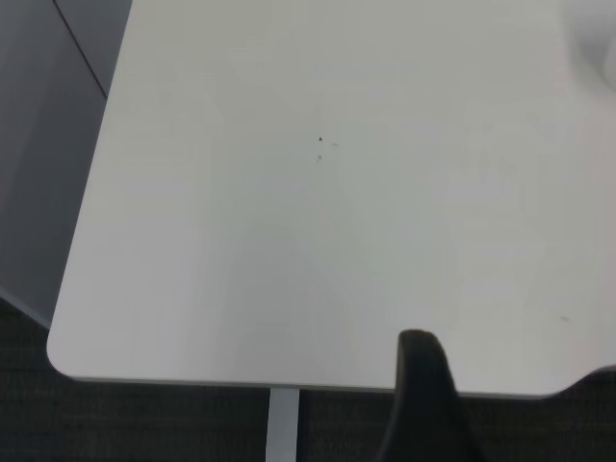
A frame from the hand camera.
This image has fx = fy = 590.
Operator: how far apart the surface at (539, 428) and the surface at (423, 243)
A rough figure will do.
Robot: roughly 878 mm
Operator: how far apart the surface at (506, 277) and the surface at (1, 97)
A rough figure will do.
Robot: roughly 732 mm
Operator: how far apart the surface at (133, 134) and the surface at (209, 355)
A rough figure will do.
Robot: roughly 241 mm
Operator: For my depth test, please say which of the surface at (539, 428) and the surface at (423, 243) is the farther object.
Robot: the surface at (539, 428)
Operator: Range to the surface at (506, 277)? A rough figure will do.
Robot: roughly 490 mm
